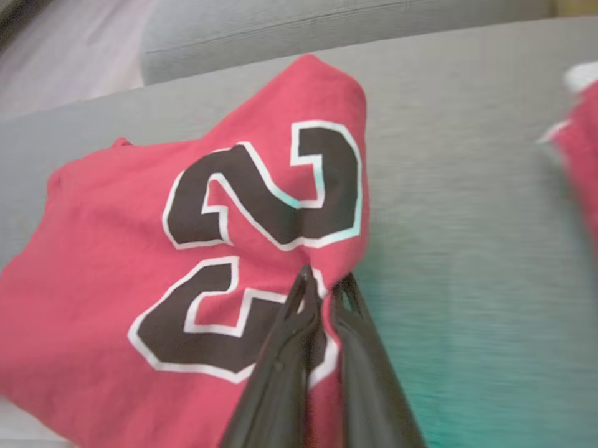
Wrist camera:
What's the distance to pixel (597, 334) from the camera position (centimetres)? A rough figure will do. 11
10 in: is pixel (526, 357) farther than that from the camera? nope
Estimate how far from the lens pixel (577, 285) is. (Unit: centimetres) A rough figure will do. 12
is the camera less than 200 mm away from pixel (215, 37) nope
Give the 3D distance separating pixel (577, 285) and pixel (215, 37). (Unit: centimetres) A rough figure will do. 45
